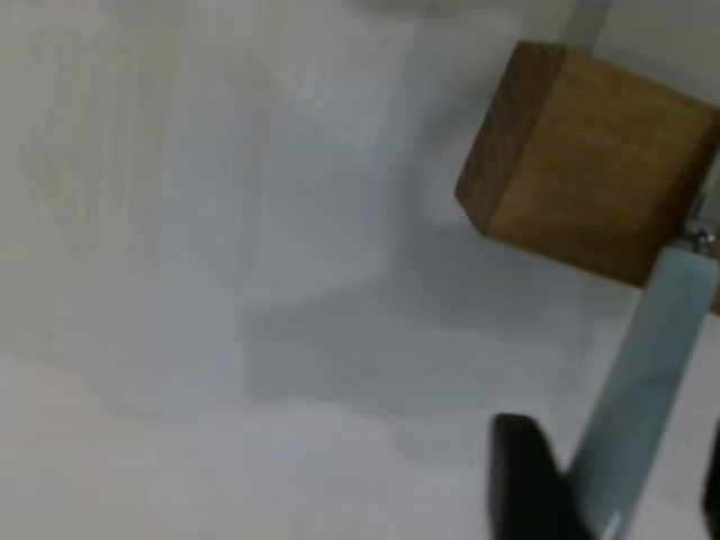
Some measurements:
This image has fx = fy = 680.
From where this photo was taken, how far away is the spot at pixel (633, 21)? Approximately 13.7 cm.
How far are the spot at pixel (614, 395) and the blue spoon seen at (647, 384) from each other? Approximately 0.6 cm.
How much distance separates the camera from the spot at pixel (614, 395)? Approximately 11.5 cm.
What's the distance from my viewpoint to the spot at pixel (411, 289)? Approximately 15.5 cm.
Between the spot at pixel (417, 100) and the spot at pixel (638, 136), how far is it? Approximately 4.4 cm.
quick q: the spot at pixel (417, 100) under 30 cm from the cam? Yes.
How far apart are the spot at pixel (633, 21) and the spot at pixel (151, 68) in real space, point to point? Approximately 9.6 cm.
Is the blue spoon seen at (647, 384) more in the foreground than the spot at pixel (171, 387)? Yes.
